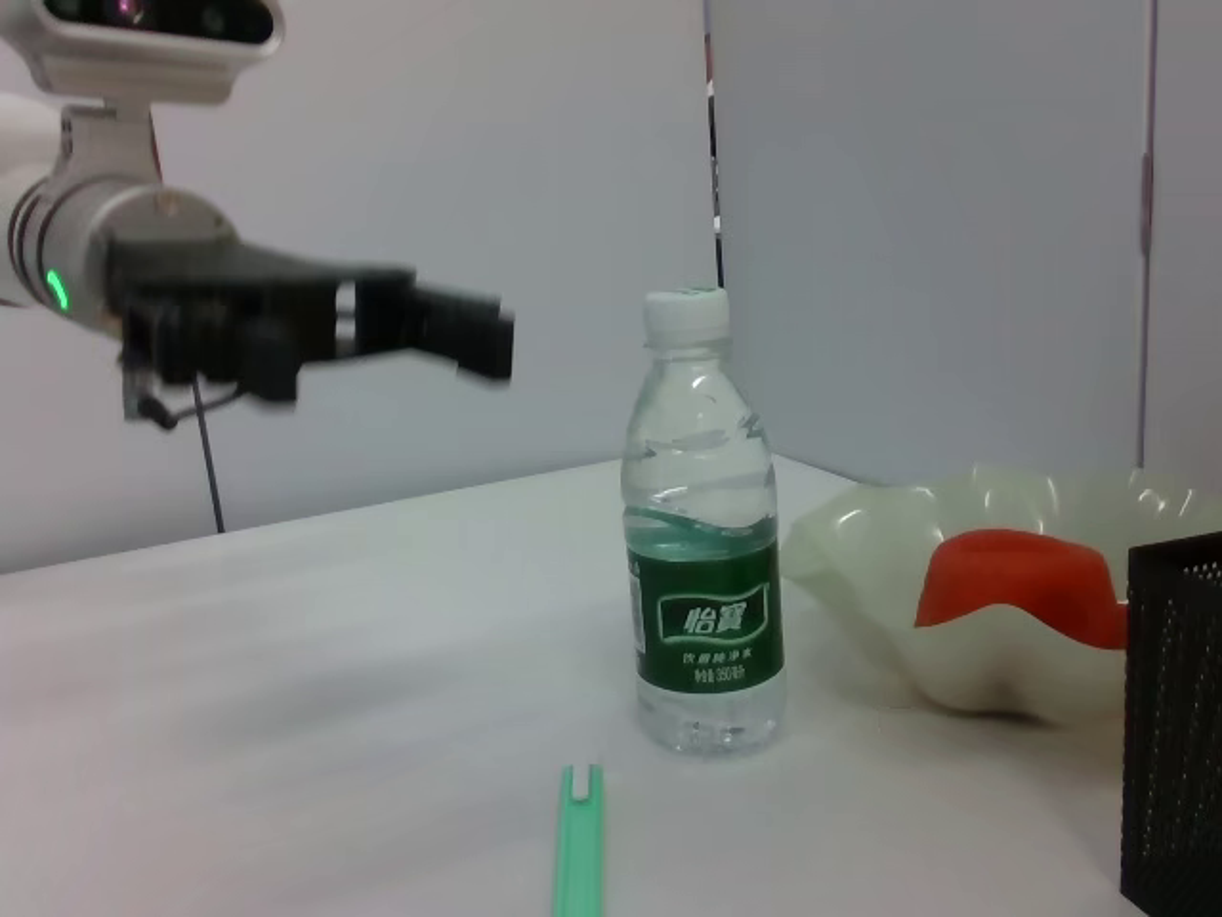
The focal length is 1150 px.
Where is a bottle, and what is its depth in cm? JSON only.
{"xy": [707, 554], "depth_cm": 42.7}
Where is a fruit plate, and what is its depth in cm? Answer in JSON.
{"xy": [869, 562], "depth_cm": 57.3}
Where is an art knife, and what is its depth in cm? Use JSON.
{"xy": [577, 862], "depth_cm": 37.4}
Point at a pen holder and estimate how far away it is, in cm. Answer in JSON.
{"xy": [1175, 726], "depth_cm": 31.6}
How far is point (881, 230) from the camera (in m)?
0.739
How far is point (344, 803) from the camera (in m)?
0.438
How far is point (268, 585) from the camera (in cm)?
68.7
